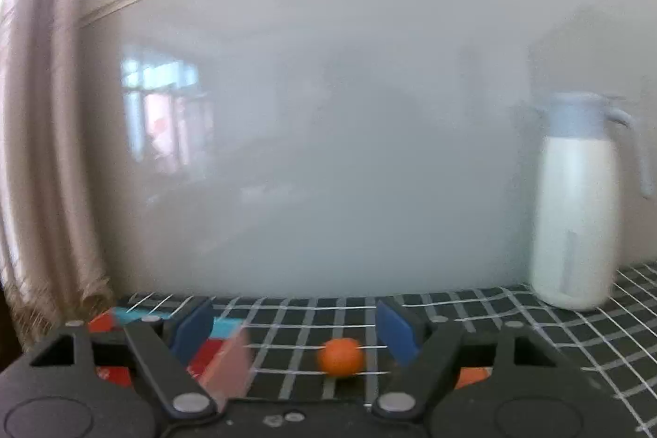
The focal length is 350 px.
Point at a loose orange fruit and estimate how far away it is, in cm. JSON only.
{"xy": [341, 357], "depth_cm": 29.1}
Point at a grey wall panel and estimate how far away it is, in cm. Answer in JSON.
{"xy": [327, 137], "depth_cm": 47.1}
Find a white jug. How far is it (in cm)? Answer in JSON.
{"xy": [577, 202], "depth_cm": 30.4}
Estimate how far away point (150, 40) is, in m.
0.496
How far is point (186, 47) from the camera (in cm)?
48.7
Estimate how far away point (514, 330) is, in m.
0.079
